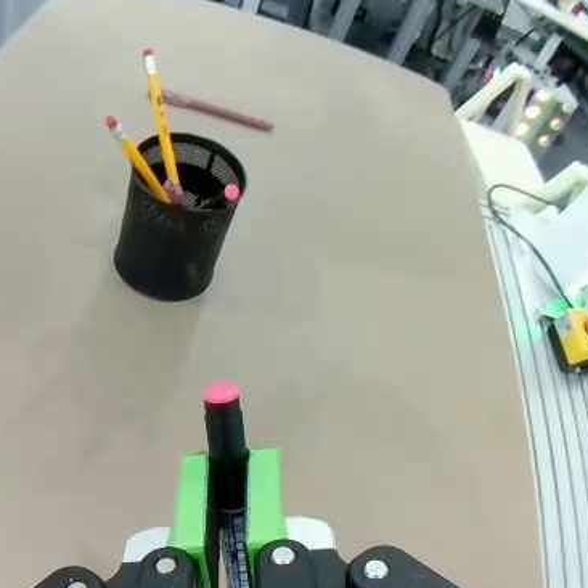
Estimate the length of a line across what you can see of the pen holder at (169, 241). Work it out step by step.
Physical size ≈ 12.7 cm
Edge pixels: (144, 294), (205, 139)
Size in the image = √((205 - 144)² + (294 - 139)²) = 167 px
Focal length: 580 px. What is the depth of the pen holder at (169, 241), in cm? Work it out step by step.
Distance = focal length · physical size / size in the image = 580 · 12.7 / 167 = 44.1 cm
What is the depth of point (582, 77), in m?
3.195
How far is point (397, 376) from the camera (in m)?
0.474
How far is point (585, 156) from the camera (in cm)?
312.5
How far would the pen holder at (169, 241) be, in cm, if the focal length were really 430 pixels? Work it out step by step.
Distance = focal length · physical size / size in the image = 430 · 12.7 / 167 = 32.7 cm
